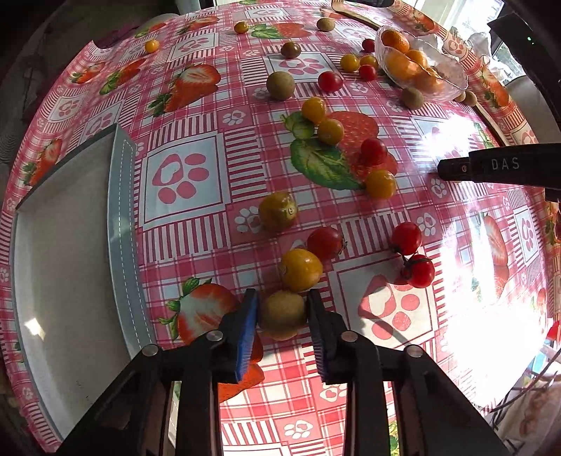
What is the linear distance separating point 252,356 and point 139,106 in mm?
271

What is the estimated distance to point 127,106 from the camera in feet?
0.563

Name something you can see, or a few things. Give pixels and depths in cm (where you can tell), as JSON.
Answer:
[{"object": "grey tray", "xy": [70, 246]}, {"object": "brown longan", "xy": [282, 315], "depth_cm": 10.5}]

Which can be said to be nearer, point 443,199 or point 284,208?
point 284,208

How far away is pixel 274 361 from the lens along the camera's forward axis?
0.393 ft

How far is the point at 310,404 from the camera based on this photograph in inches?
4.43

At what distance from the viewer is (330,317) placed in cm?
9.2

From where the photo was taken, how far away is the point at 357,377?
56 millimetres

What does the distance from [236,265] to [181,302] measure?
0.148 feet

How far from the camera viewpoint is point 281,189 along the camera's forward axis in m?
0.145

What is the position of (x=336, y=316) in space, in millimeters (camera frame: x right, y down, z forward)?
(25, 35, 93)

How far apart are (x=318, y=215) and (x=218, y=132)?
10.6 cm

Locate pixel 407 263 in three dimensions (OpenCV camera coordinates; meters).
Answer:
(0.081, 0.016, 0.123)

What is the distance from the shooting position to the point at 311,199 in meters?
0.143

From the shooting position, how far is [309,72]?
0.177m

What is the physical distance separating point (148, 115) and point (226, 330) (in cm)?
21.9

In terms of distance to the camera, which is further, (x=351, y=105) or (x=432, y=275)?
(x=351, y=105)

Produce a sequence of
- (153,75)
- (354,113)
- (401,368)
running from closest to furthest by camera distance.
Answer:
1. (401,368)
2. (354,113)
3. (153,75)
